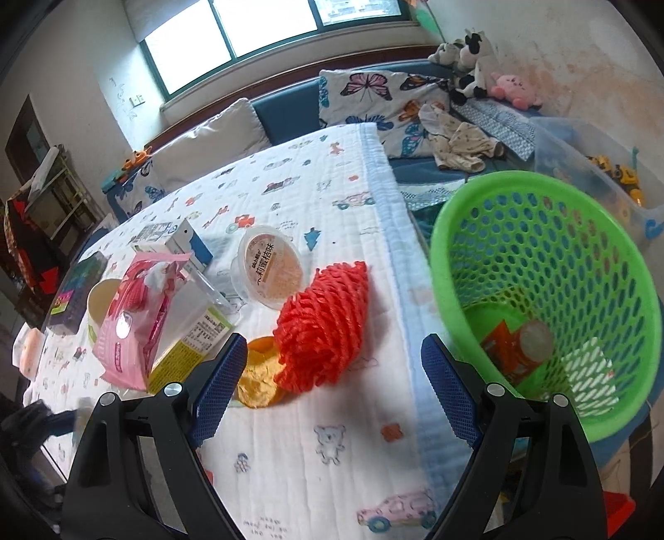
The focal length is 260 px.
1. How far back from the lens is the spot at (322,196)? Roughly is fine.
Somewhere near 30 cm.
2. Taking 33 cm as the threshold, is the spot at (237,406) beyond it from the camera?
no
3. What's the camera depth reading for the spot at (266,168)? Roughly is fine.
The spot at (266,168) sits about 42 cm away.
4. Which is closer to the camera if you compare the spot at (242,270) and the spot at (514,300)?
The spot at (242,270) is the nearer one.
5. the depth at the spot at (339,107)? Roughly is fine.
Its depth is about 93 cm.
